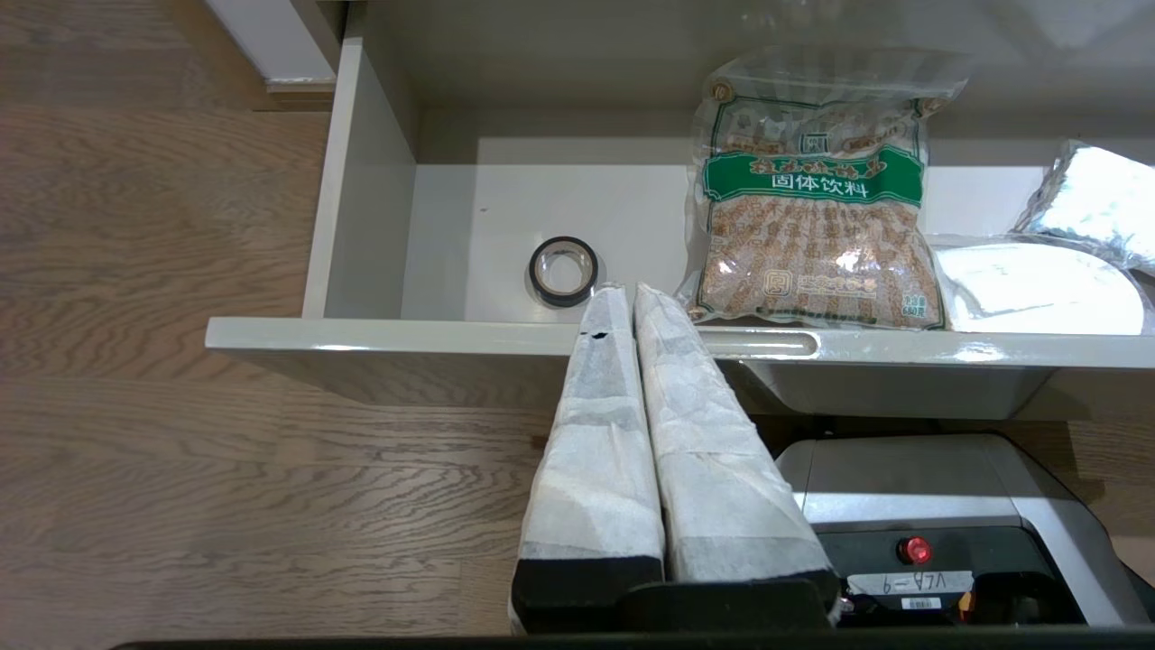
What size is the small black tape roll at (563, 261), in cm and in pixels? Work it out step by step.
Real span ≈ 6.7 cm
Opposite edges: (563, 236), (563, 306)
Span in pixels = 306 - 236 = 70 px
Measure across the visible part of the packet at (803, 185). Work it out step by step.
Real span ≈ 20.0 cm
Opposite edges: (691, 175), (921, 196)
Span in pixels = sqrt((921 - 691)^2 + (196 - 175)^2) = 231 px
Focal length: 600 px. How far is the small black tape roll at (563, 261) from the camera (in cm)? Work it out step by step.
Depth = focal length * real span / span in pixels = 600 * 6.7 / 70 = 57.4 cm
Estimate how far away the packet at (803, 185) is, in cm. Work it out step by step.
Depth = focal length * real span / span in pixels = 600 * 20.0 / 231 = 51.9 cm
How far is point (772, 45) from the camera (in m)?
0.50
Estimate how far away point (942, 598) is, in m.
0.60
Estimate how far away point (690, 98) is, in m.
0.57
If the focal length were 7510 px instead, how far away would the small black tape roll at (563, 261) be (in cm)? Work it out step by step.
Depth = focal length * real span / span in pixels = 7510 * 6.7 / 70 = 718.8 cm
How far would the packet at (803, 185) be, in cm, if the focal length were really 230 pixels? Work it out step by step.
Depth = focal length * real span / span in pixels = 230 * 20.0 / 231 = 19.9 cm
